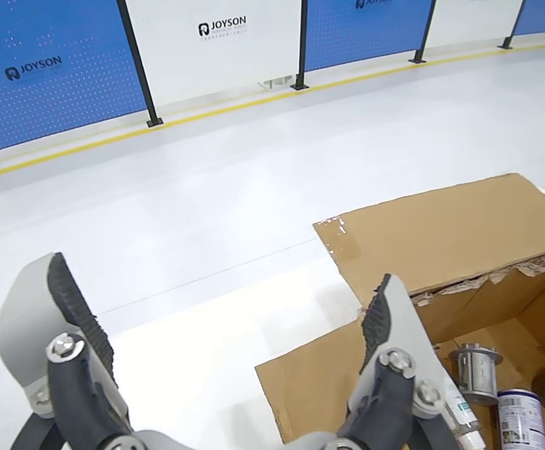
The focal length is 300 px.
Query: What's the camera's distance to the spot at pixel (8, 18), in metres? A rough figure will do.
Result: 1.85 metres.
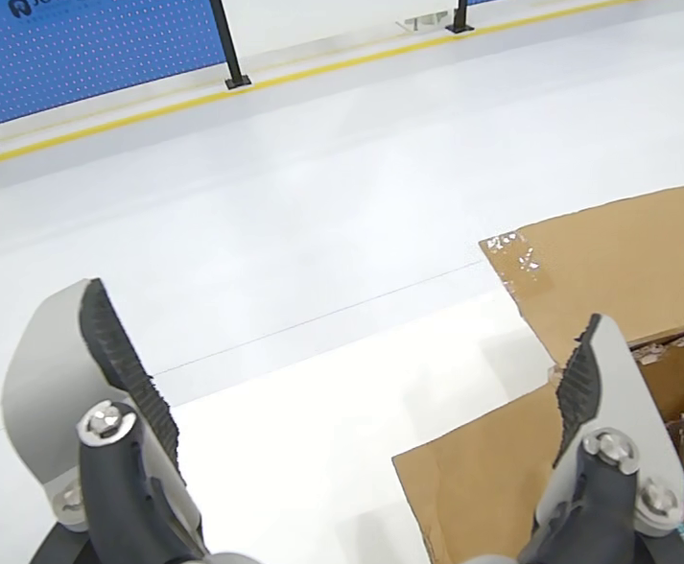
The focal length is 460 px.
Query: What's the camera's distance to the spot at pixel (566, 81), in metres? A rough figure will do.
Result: 2.31 metres.
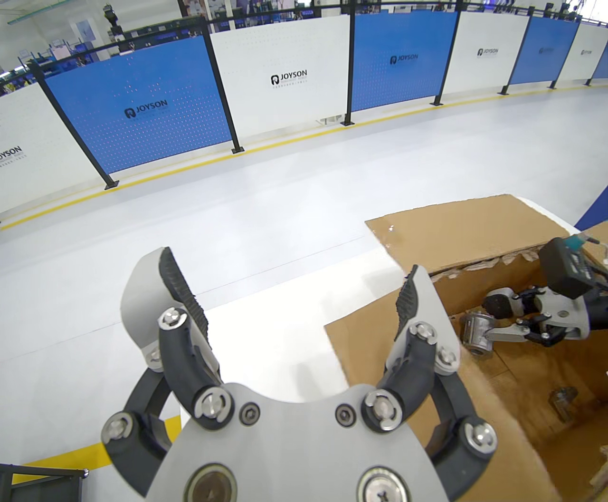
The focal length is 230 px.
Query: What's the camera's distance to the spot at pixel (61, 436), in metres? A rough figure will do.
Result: 0.93 metres.
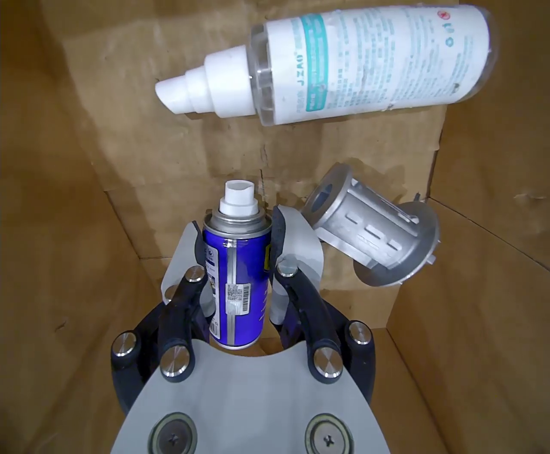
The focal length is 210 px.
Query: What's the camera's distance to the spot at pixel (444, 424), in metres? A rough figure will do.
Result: 0.13 metres.
